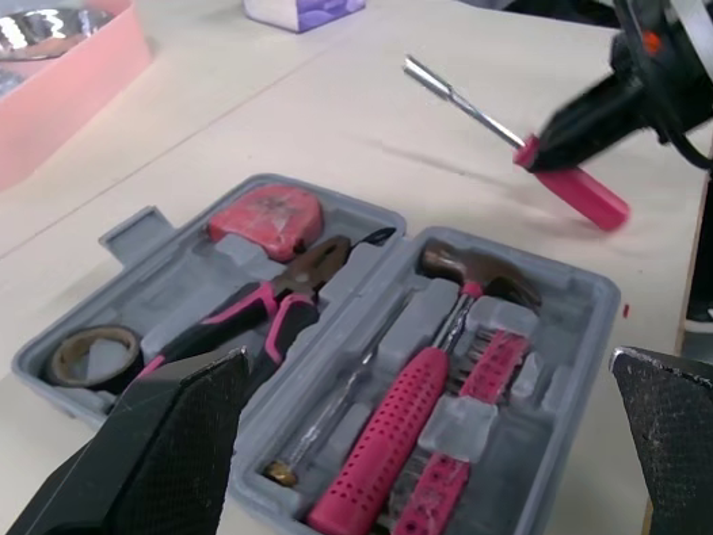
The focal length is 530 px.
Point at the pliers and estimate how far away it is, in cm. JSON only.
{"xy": [283, 298], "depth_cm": 29.3}
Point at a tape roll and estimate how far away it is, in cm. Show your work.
Position in the image: (61, 373)
Opposite edges: (54, 351), (143, 363)
Apparent size = sqrt((143 - 54)**2 + (363 - 351)**2) = 90 px
Real size ~ 4.4 cm
Depth = focal length * real size / apparent size = 530 * 4.4 / 90 = 25.9 cm
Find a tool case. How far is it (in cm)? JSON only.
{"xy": [179, 274], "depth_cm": 30.3}
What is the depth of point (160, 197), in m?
0.370
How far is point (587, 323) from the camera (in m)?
0.280
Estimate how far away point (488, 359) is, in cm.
25.5
